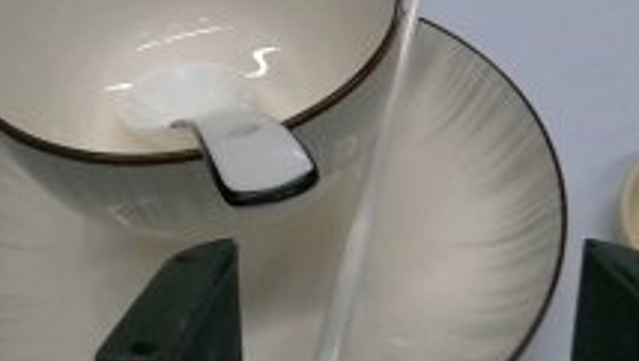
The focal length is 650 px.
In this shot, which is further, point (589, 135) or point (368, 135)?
point (589, 135)

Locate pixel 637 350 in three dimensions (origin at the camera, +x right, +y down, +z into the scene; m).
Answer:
(0.041, 0.022, 0.079)

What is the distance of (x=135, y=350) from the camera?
71 millimetres

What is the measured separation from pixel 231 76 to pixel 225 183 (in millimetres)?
110

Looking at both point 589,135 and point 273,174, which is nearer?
point 273,174

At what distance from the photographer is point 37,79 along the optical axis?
0.619 feet

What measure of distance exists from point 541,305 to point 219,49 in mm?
131

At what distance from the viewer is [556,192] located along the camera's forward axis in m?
0.181

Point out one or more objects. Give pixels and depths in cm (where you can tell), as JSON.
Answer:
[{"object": "bowl", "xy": [156, 25], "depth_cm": 21.6}, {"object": "plate", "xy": [470, 204], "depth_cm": 20.5}, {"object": "spoon", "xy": [222, 138], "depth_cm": 12.6}, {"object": "white chopstick", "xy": [350, 281]}]

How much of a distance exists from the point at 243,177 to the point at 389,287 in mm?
90

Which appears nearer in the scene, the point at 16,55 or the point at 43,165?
the point at 43,165

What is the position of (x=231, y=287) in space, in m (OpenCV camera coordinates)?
(-0.012, 0.015, 0.090)

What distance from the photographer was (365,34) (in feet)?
0.630

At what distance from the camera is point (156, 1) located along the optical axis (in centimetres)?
21.4

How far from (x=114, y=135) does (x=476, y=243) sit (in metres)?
0.115

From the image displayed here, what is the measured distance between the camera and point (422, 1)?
28.5 centimetres

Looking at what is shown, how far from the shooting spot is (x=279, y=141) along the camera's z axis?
0.122 metres

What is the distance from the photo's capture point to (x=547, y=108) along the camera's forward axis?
0.800 feet
